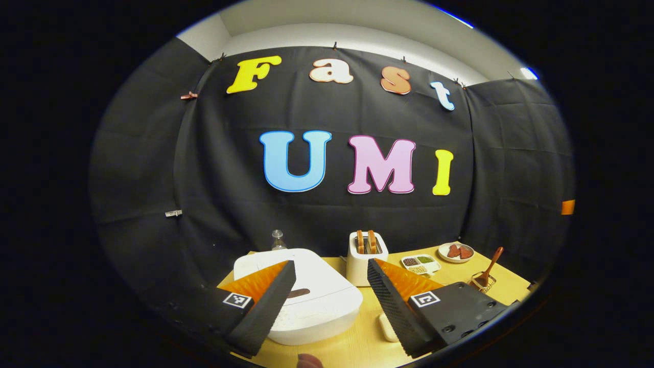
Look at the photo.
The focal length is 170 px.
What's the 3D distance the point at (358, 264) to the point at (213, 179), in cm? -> Around 76.1 cm.
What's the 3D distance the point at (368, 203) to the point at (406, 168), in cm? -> Around 28.5 cm.
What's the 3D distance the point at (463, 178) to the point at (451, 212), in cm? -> Around 27.1 cm.
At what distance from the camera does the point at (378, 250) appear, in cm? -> Around 49.7 cm.
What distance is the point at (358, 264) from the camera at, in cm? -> Around 45.0 cm.
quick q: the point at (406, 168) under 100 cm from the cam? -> Yes.
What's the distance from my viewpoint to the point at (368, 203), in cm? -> Around 75.8 cm.
